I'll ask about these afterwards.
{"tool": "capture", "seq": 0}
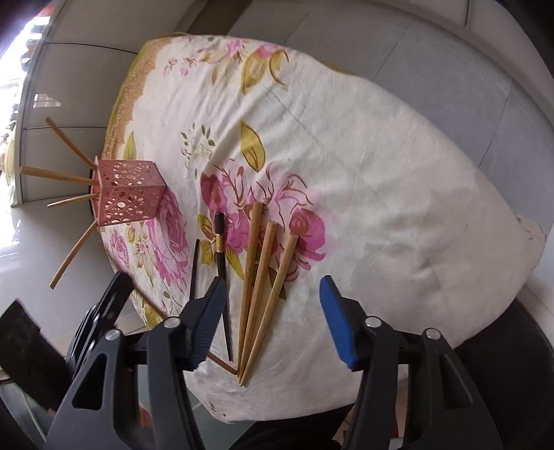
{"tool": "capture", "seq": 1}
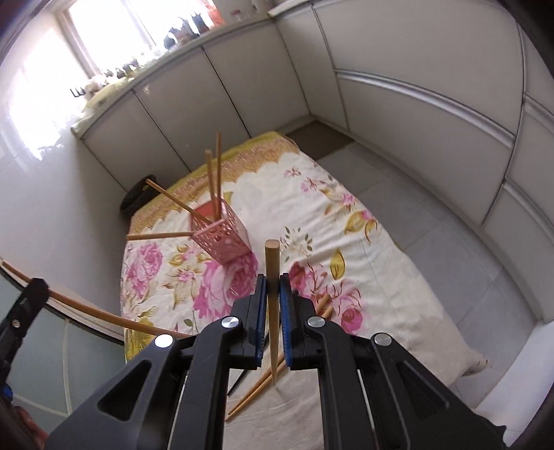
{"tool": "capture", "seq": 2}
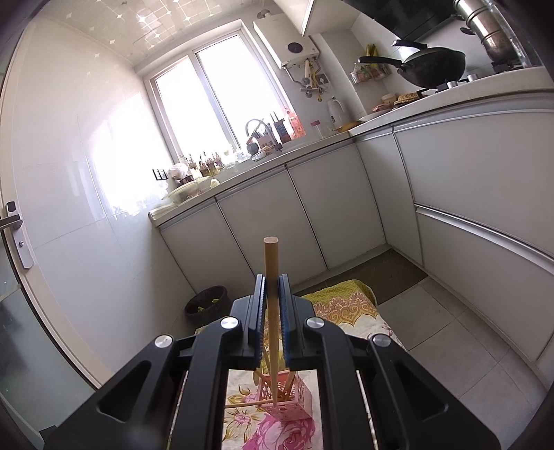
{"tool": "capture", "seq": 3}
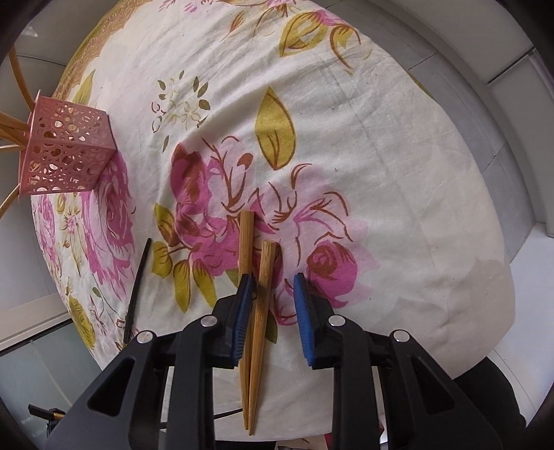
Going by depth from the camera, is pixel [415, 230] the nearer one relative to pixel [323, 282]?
yes

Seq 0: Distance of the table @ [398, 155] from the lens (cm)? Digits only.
11.6

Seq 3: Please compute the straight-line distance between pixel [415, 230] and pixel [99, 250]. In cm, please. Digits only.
29.0

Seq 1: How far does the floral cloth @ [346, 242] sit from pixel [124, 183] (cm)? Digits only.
124.2

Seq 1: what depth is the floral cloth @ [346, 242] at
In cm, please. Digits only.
33.1

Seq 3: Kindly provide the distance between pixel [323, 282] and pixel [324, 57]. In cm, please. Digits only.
14.2

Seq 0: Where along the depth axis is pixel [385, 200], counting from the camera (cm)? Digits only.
12.6

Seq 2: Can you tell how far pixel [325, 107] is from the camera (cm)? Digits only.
143.2

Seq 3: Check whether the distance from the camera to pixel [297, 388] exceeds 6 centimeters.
yes

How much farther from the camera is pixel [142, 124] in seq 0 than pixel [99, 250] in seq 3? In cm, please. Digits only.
12.6

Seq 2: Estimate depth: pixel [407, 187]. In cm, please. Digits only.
73.5

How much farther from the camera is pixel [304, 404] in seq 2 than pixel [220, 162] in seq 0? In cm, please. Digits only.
8.4

